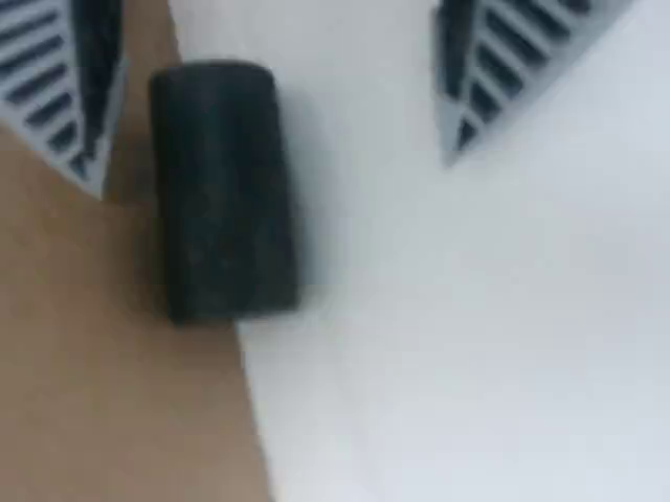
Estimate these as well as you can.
the spot at 240,290 depth estimate (cm): 11
farthest of the spot at 204,256 and the spot at 312,130: spot at 312,130
the spot at 297,17 camera depth (cm): 14
depth to the spot at 274,437 (cm): 14
the spot at 269,425 camera distance (cm): 14
the spot at 296,18 z distance from camera (cm): 14
